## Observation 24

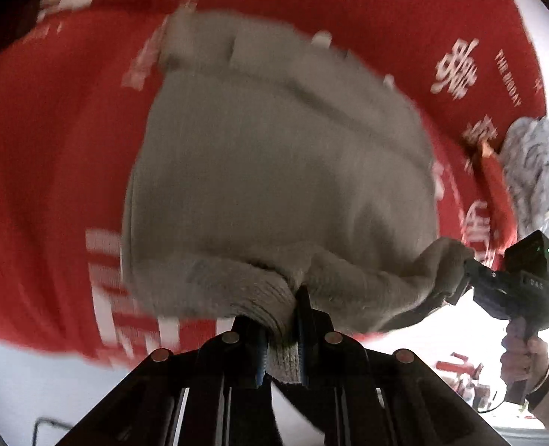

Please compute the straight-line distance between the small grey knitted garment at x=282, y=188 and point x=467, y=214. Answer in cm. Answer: 59.4 centimetres
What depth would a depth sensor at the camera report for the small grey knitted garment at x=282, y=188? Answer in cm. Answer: 18.0 centimetres
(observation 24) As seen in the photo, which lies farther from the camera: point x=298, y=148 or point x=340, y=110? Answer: point x=340, y=110
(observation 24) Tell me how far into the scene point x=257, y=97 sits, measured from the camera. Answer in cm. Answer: 18.8 centimetres
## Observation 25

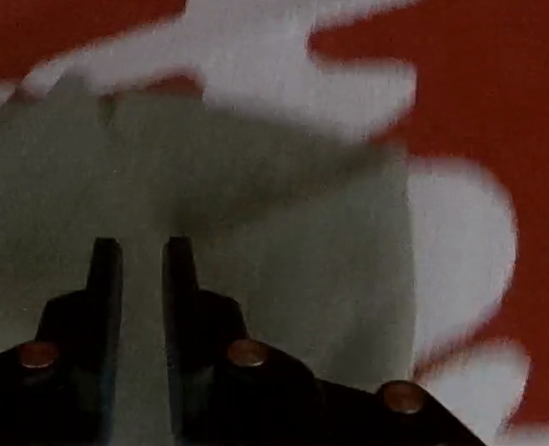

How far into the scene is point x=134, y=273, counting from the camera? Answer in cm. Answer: 16.2 centimetres
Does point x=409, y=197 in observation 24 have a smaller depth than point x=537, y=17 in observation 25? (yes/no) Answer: no
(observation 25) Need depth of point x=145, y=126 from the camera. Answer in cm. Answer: 16.7 centimetres
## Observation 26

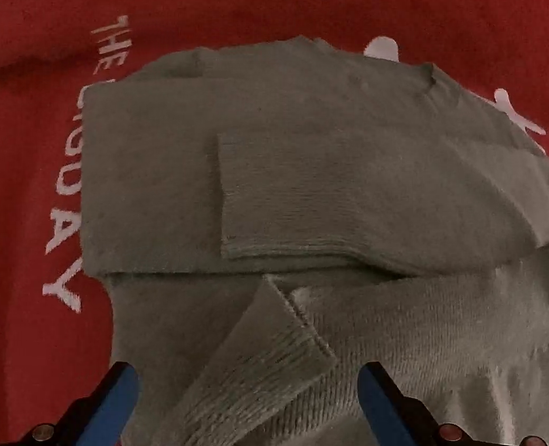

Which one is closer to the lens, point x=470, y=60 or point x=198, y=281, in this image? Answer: point x=198, y=281
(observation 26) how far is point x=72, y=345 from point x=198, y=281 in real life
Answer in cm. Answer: 9.1 centimetres
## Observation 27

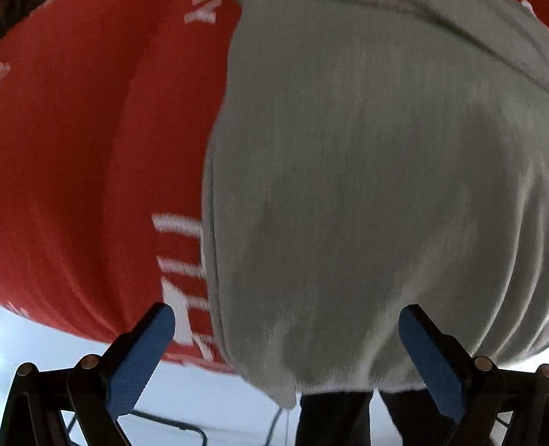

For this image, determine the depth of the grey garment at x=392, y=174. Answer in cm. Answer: 12.1 centimetres
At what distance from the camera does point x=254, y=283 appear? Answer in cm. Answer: 13.0 centimetres
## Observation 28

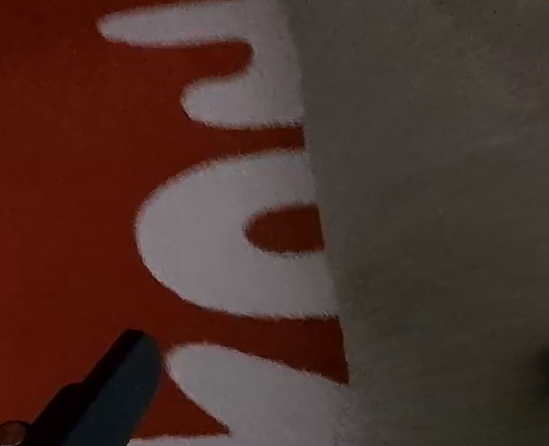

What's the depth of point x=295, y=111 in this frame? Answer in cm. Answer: 19.3 centimetres
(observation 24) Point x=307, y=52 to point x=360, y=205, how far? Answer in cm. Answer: 21.4 centimetres
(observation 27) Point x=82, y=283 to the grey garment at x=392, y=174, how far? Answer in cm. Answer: 19.1 centimetres
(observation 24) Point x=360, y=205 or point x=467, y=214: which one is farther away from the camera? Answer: point x=467, y=214
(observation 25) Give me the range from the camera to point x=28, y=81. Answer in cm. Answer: 20.9 centimetres
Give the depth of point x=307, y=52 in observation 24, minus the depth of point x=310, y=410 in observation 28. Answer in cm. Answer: 8.0 centimetres
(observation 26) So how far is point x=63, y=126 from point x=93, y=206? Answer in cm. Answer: 11.6 centimetres
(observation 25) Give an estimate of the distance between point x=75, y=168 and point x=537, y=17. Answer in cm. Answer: 18.7 centimetres
